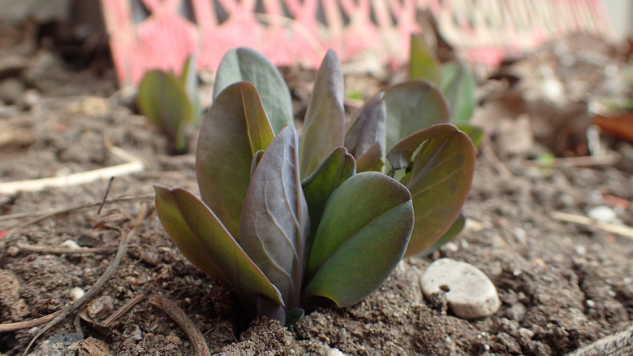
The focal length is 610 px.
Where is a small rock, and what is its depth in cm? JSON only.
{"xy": [462, 288], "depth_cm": 22.5}
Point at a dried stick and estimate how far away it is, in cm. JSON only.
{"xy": [66, 249], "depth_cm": 21.7}
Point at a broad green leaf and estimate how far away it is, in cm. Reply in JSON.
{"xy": [277, 216], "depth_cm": 18.0}
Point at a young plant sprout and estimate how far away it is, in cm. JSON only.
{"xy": [315, 187], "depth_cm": 19.8}
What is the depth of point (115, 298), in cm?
20.5
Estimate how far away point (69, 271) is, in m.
0.212
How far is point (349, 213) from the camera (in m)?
0.185
